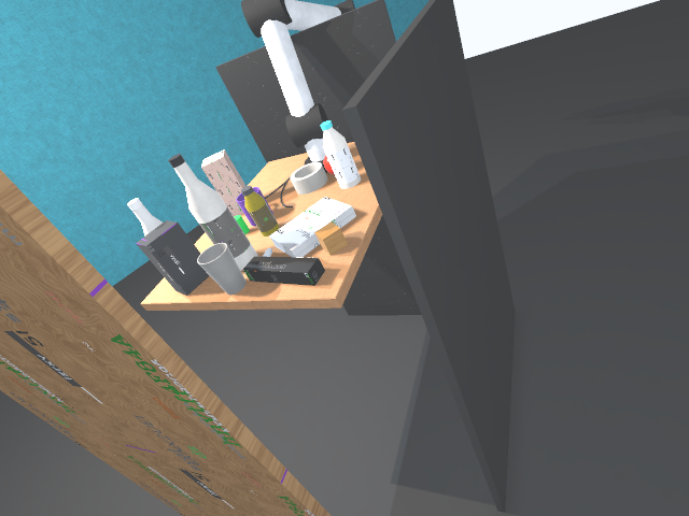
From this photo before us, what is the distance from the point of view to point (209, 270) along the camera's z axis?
0.89 m

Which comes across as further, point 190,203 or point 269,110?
point 269,110

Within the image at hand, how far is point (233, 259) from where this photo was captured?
3.004ft

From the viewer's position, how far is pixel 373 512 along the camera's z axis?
132.4 centimetres

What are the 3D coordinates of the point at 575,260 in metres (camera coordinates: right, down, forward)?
(1.027, 0.012, 1.814)

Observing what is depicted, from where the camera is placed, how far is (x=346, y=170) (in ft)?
3.65

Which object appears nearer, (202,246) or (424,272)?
(424,272)

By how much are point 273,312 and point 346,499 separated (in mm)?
1167

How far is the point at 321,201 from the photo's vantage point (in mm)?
1072

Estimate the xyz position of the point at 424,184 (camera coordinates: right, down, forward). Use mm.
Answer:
(144, -132, 731)

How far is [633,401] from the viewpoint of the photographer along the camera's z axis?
128.8 cm

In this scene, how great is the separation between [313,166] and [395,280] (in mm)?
742

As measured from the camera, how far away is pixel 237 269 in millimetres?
927

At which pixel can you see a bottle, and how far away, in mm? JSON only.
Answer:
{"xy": [213, 214], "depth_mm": 926}

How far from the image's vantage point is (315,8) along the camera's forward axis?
1249 mm

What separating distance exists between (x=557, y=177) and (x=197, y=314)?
2339 millimetres

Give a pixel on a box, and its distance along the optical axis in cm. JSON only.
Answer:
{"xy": [284, 270], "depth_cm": 86.5}

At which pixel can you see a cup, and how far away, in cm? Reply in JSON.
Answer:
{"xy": [222, 268], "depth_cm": 89.2}

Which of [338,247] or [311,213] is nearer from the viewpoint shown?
[338,247]

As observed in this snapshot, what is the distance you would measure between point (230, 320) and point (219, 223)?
1626 mm
